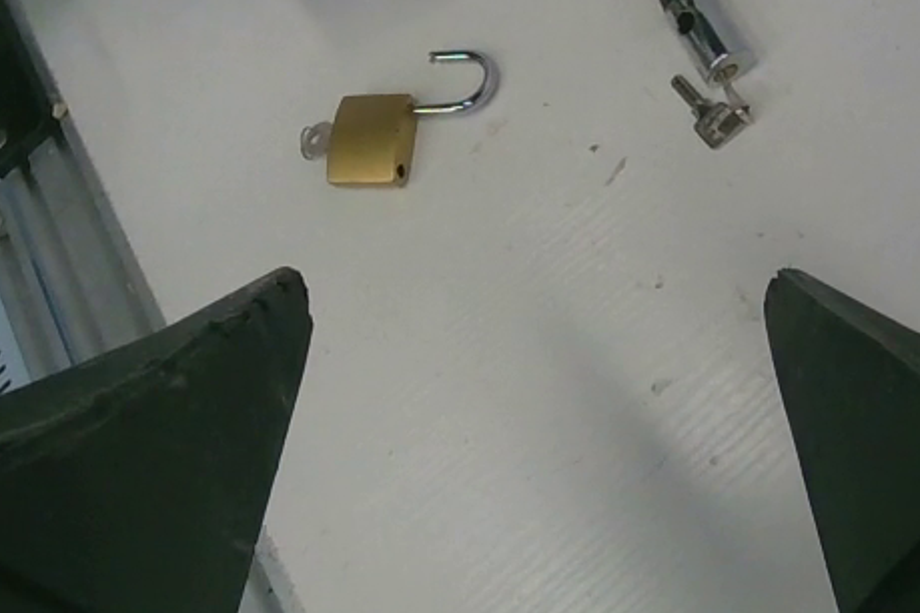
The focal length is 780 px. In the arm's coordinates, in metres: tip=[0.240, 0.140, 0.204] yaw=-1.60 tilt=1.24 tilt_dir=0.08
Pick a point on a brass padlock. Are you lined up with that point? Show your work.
Brass padlock: at (367, 143)
Going straight down, the gripper lands at: (689, 384)
Offset right in the image ~ -0.150 m
Offset up in the image ~ 0.120 m
Image right, in the arm's axes = (cos(yaw), sin(yaw)) = (cos(-1.60), sin(-1.60)) = (-0.029, -1.000)
Image up, in the arm's axes = (-sin(yaw), cos(yaw)) = (1.000, -0.029)
Move = offset right * image right + offset up * image up = -0.150 * (-0.029, -1.000) + 0.120 * (1.000, -0.029) = (0.124, 0.147) m
Target = tip + move = (0.240, 0.140) + (0.124, 0.147) = (0.364, 0.287) m
Distance to move = sqrt(0.124**2 + 0.147**2) = 0.192 m
Lined up (within 0.02 m)? 0.192 >= 0.02, so no
